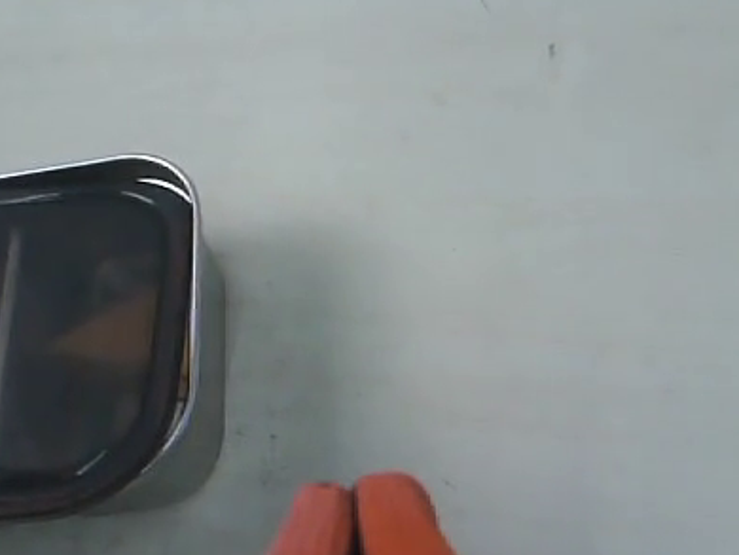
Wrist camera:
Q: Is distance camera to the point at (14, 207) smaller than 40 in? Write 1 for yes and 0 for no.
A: 1
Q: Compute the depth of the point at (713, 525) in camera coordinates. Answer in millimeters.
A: 336 mm
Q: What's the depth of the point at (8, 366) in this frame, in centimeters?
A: 36.0 cm
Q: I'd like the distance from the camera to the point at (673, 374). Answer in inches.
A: 14.4 in
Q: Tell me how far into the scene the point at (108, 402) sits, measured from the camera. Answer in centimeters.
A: 34.4 cm
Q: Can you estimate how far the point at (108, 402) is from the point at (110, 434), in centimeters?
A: 1.4 cm
